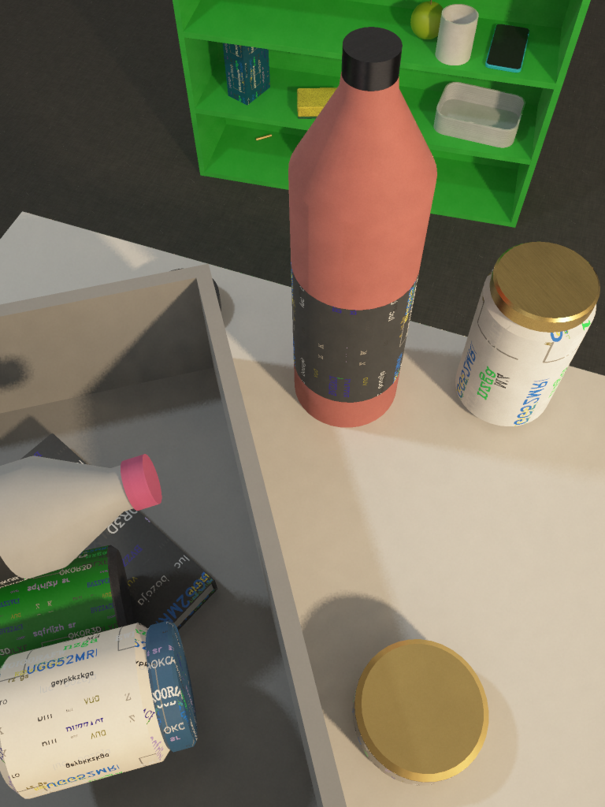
Identify the one closer to the camera: the can @ column 420, row 712 or the bottle @ column 64, row 509.
(a) the bottle
(b) the can
a
The jar @ column 525, row 332 from the point at column 453, row 387, distance?
(a) 13.3 cm
(b) 7.9 cm
a
Depth estimate for the jar @ column 525, row 332, please.
(a) 93.6 cm
(b) 50.4 cm
b
Pick the nearer of the point at column 340, row 82 and the point at column 588, row 310.
(a) the point at column 588, row 310
(b) the point at column 340, row 82
b
distance camera the point at column 228, row 169
(a) 297.6 cm
(b) 196.2 cm
(c) 129.3 cm
(d) 85.2 cm
b
